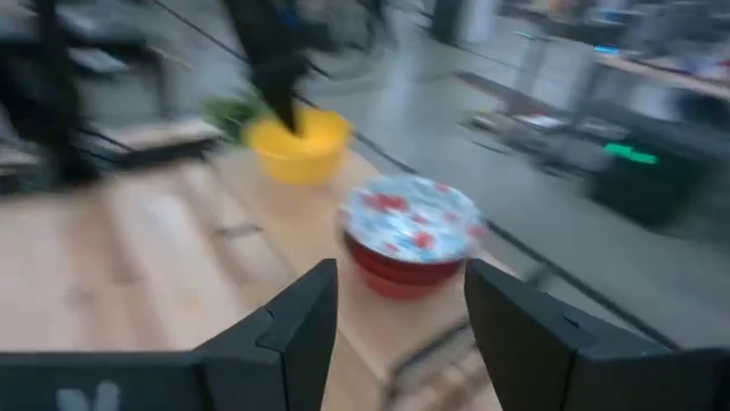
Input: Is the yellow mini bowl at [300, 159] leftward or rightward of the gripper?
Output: Left!
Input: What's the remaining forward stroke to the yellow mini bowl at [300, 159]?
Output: Approx. 29.6 cm.
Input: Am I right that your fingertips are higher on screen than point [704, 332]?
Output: Yes.
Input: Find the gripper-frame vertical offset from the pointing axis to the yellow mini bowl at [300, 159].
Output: Down: 3.6 cm.
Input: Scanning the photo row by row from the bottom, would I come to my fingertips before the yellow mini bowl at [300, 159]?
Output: Yes.
